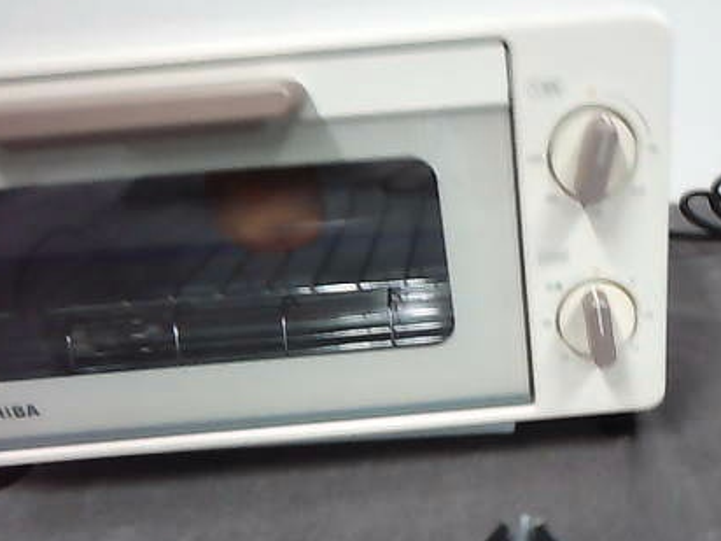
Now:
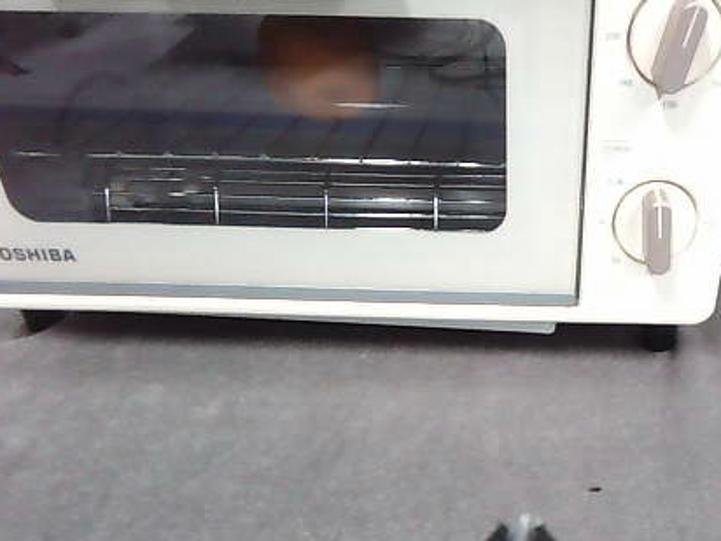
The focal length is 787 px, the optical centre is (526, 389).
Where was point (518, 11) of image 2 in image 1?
[445, 145]
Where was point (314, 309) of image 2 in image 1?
[278, 434]
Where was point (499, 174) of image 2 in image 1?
[445, 288]
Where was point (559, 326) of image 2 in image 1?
[518, 425]
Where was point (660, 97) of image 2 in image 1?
[585, 207]
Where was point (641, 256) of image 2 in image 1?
[587, 351]
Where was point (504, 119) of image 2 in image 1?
[443, 240]
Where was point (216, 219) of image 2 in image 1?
[177, 356]
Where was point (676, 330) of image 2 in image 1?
[632, 415]
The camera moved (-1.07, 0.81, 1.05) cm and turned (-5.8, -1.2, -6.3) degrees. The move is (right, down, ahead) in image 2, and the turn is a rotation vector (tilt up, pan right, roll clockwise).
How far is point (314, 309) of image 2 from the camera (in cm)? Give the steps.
Same point in image 1: (278, 434)
Lens distortion: small
With the camera's turn undone = (278, 434) rotated by (5.8, 1.2, 6.3) degrees = (297, 328)
Disparity in y = 328 - 309 = 19 px
Pixels from centre = 328 - 389 = -61 px
Depth = (focal length × move down - pixels from centre × move ahead) / disparity = (787 × 0.81 - (-61) × 1.05) / 19 = (637.47 - (-64.05)) / 19 = 701.52 / 19 = 36.9 cm
